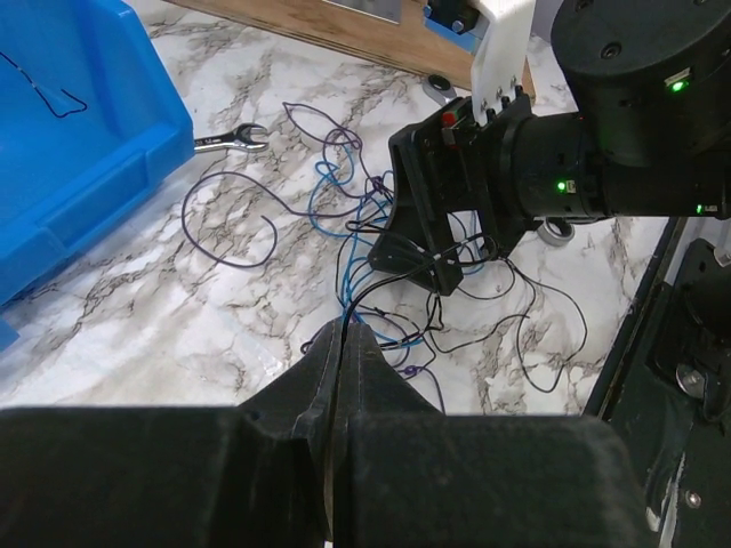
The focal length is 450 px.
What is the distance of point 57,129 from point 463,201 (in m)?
0.295

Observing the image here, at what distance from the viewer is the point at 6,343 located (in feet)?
0.747

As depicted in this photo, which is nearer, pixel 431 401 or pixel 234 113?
pixel 431 401

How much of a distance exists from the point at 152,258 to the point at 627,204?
0.288m

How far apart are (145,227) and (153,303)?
2.35 inches

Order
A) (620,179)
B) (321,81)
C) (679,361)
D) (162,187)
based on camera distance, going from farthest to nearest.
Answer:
1. (321,81)
2. (679,361)
3. (162,187)
4. (620,179)

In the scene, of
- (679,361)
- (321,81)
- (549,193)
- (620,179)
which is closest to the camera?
(620,179)

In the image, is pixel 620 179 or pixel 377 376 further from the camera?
pixel 620 179

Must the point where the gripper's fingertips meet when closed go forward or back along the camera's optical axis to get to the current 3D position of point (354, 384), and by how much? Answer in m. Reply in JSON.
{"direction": "back", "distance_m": 0.057}

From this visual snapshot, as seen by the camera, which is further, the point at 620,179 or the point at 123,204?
the point at 123,204

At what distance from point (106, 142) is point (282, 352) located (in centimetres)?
20.4

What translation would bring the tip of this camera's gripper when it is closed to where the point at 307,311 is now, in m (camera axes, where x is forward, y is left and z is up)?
(0.168, 0.037, -0.004)

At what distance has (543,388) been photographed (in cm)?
34.1

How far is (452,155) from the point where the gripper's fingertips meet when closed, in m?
0.140

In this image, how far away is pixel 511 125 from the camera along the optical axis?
248mm

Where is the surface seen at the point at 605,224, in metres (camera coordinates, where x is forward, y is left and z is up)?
(0.458, -0.244, 0.057)

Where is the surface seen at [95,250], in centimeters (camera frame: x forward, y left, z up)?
(29.5, 18.2, 1.9)

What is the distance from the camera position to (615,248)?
0.444m

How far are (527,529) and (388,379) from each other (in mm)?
67

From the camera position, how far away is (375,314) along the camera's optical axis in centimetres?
33.1

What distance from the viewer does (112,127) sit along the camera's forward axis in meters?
0.322

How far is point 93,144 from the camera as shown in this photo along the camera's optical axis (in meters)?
0.323

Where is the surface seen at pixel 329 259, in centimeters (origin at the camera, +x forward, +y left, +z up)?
(34.3, 3.0, 1.5)

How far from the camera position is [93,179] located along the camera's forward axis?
0.251 meters

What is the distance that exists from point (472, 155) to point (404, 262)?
8.6 centimetres

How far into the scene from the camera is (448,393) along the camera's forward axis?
12.48 inches

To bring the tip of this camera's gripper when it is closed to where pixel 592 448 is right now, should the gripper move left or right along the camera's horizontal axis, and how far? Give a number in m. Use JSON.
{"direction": "right", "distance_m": 0.022}
